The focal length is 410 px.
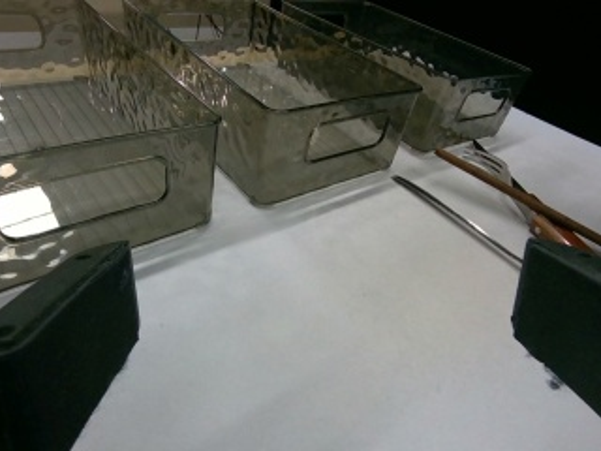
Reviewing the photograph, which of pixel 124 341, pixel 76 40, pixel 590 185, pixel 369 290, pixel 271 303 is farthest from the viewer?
pixel 590 185

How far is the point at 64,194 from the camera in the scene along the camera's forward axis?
0.878ft

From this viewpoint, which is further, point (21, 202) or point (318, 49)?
point (318, 49)

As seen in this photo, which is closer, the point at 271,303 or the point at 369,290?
the point at 271,303

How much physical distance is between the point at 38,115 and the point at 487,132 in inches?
17.61

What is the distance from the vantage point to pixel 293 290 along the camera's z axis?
243mm

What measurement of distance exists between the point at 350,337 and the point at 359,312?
0.76 inches

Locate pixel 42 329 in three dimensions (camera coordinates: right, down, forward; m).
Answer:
(-0.038, 0.016, 0.059)

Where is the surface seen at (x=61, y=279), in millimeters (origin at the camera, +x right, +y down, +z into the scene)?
(-41, 9, 69)

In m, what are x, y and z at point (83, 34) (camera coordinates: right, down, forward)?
(-0.205, -0.181, 0.379)

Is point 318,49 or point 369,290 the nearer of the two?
point 369,290

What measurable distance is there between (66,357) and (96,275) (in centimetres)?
1.4

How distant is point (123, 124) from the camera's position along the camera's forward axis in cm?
34.8

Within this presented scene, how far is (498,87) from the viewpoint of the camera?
16.16 inches

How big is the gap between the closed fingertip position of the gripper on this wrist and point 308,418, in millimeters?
107

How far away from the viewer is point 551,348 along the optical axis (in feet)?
0.263

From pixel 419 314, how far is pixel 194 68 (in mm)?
237

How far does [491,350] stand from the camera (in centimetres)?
23.5

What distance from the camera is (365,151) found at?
0.333 meters

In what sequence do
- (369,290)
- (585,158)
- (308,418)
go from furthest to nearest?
1. (585,158)
2. (369,290)
3. (308,418)

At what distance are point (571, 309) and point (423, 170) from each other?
32.8 cm

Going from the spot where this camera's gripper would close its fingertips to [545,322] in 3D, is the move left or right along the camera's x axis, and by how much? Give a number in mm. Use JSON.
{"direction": "right", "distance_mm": 41}

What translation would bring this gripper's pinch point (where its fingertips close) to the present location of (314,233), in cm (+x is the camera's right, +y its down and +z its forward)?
(0.2, -0.2, 17.3)

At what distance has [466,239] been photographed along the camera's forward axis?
0.314 metres

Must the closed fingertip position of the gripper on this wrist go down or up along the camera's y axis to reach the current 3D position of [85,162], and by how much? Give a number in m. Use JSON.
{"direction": "up", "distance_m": 0.037}

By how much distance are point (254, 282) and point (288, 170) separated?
0.288 feet

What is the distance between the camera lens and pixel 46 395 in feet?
0.200
